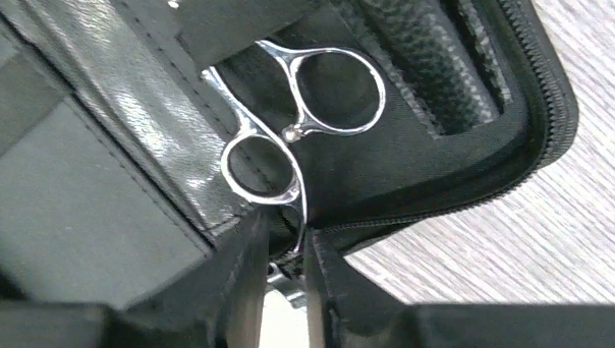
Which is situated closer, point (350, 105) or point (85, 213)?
point (350, 105)

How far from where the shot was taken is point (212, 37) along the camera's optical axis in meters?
0.122

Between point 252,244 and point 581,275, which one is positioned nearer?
point 252,244

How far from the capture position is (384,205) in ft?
0.479

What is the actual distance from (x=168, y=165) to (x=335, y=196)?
57 mm

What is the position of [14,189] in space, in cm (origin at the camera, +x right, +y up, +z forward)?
(-10.5, -0.6, 15.2)

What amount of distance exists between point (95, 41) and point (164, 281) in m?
0.089

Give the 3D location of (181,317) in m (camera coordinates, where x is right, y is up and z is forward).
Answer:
(-0.021, -0.024, 0.070)

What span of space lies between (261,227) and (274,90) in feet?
0.142

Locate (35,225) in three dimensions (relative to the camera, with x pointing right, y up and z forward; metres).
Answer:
(-0.101, -0.019, 0.158)

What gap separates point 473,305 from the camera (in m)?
0.035

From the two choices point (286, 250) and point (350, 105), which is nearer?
point (350, 105)

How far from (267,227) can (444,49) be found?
7.7 centimetres

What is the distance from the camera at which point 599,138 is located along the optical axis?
13.9 cm

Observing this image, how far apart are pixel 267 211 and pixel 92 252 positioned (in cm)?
7.1

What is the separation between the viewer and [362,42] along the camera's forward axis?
12.1 centimetres

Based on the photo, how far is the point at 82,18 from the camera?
0.131m

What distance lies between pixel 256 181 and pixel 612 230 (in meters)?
0.122

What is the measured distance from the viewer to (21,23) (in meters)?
0.132

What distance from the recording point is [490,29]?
0.117m

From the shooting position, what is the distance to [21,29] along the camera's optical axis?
5.23 inches
